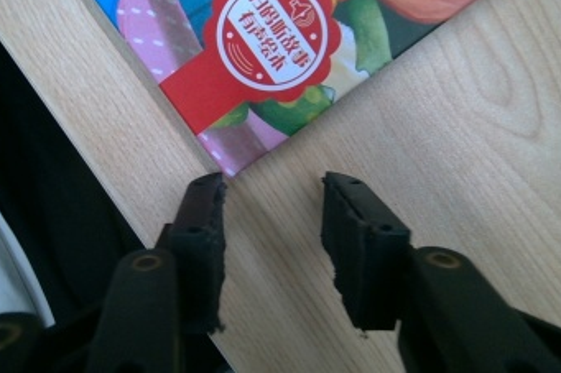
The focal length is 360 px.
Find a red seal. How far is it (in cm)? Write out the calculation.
Position in the image: (270, 30)
Opposite edges: (177, 71), (329, 18)
Size in the image = √((329 − 177)² + (71 − 18)²) = 161 px
Actual size ≈ 4.6 cm
Depth = focal length × actual size / size in the image = 360 × 4.6 / 161 = 10.3 cm
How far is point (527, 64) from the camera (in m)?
0.108
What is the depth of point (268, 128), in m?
0.103
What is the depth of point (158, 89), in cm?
11.0
